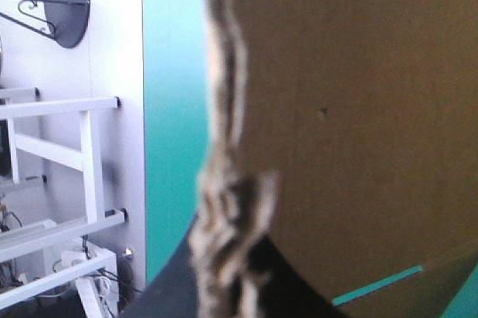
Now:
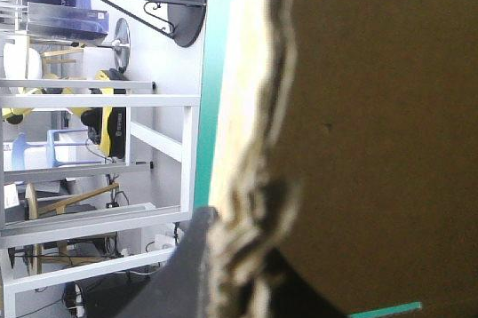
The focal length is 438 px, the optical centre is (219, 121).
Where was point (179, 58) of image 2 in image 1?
[64, 59]
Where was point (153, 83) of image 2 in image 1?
[35, 89]
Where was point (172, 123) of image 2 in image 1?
[65, 131]
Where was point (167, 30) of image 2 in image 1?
[47, 31]
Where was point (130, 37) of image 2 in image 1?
[1, 41]
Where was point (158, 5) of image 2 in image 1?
[35, 4]
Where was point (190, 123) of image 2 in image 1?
[89, 129]
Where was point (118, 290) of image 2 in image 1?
[27, 317]
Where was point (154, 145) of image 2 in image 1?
[47, 156]
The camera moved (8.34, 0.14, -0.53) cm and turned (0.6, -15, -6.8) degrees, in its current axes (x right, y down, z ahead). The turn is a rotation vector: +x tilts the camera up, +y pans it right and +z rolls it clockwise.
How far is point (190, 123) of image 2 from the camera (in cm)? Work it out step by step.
Same point in image 1: (89, 129)
Lens distortion: small
Corrected for the turn = (89, 129) rotated by (-0.6, 15, 6.8) degrees = (207, 125)
Parallax in x = 207 - 190 = 17 px
Pixels from centre = 207 - 219 = -12 px
Depth = (focal length * move right - pixels from centre * move ahead) / parallax = (438 * 8.34 - (-12) * (-0.53)) / 17 = (3652.92 - 6.36) / 17 = 3646.56 / 17 = 214.5 cm
